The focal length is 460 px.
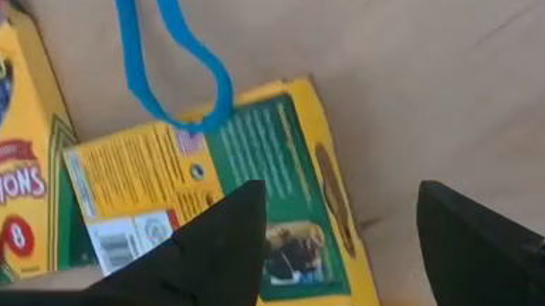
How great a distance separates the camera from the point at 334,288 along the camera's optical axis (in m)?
0.143

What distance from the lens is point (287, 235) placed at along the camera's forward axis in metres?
0.144

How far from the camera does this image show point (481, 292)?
0.075 m

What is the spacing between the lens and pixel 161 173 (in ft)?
0.519

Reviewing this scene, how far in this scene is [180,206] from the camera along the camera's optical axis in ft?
0.518

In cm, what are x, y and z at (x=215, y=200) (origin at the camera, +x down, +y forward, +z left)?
(1.5, 15.1, 1.8)

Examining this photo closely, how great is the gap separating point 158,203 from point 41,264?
71mm

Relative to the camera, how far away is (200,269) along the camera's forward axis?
0.216 feet

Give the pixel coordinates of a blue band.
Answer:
(166, 31)

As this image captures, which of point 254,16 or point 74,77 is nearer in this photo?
point 254,16

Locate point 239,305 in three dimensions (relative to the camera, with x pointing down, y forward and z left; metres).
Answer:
(0.026, 0.082, 0.006)

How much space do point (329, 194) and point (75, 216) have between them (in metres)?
0.105

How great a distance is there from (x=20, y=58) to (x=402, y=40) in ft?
0.458

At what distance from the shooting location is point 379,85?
0.133 metres

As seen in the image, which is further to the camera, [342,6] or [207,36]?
[207,36]

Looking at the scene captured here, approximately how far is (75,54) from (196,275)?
0.460ft

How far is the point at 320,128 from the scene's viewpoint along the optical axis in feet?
0.437

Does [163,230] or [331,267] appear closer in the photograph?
[331,267]
